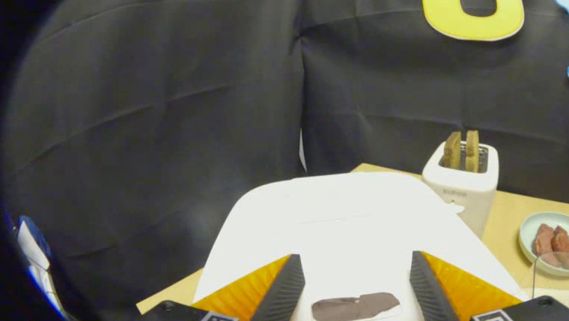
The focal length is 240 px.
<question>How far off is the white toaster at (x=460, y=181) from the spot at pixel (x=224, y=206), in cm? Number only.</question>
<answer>80.6</answer>
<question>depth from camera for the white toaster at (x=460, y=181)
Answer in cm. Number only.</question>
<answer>30.9</answer>
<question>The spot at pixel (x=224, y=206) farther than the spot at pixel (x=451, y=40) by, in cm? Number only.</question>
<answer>45.9</answer>
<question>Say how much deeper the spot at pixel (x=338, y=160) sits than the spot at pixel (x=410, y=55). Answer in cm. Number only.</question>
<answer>37.3</answer>
